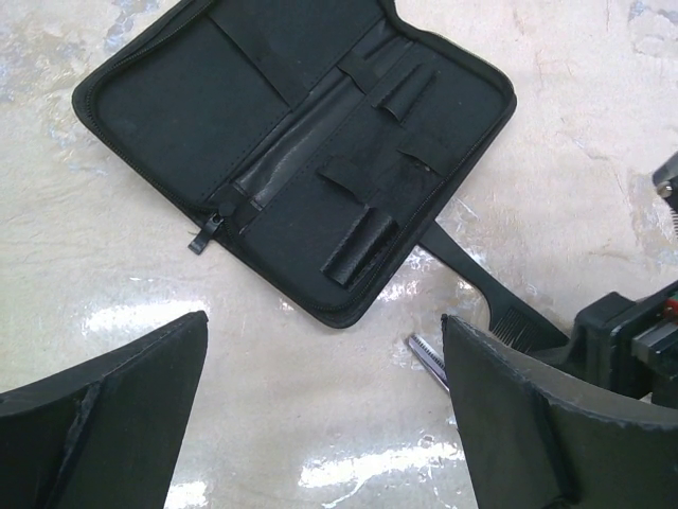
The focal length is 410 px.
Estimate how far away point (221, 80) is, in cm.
25.7
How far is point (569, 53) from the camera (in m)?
0.34
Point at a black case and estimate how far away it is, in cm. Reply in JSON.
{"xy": [311, 129], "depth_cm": 27.9}
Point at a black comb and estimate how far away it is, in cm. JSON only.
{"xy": [516, 323], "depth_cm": 28.0}
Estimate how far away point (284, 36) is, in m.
0.27
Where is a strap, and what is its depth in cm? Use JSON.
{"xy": [352, 64], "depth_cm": 29.6}
